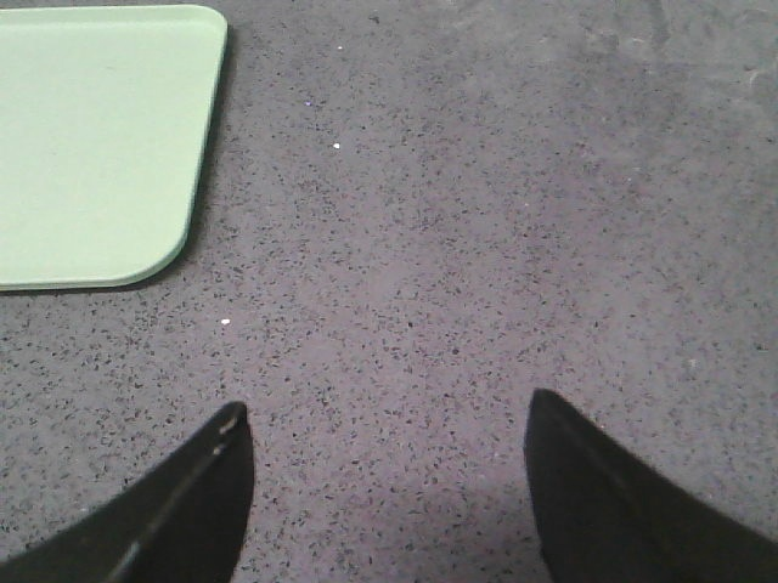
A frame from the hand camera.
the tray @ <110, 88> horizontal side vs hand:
left
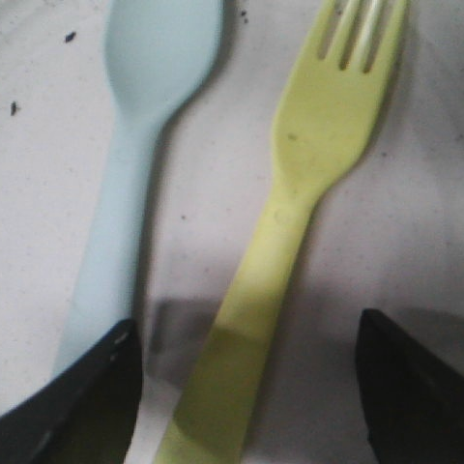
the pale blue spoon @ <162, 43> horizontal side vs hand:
left
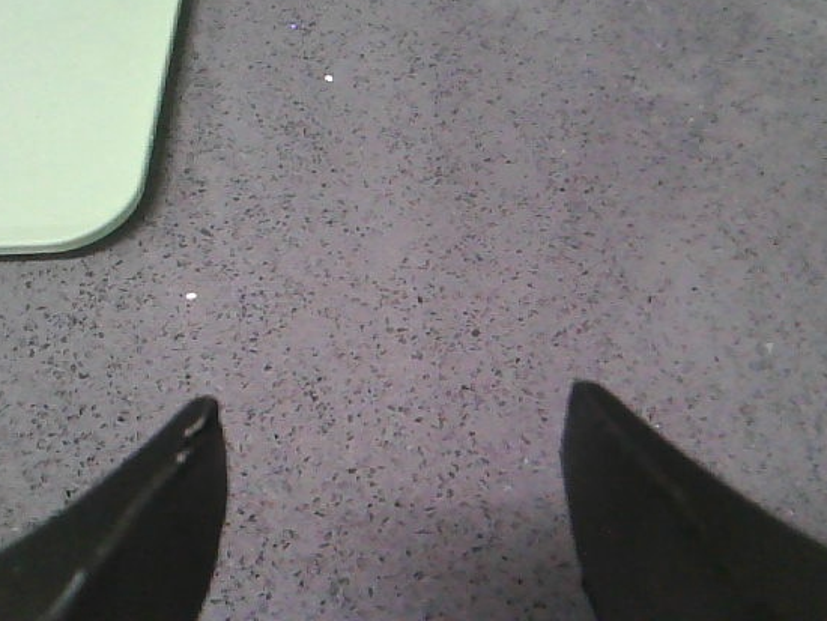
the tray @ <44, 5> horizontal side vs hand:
left
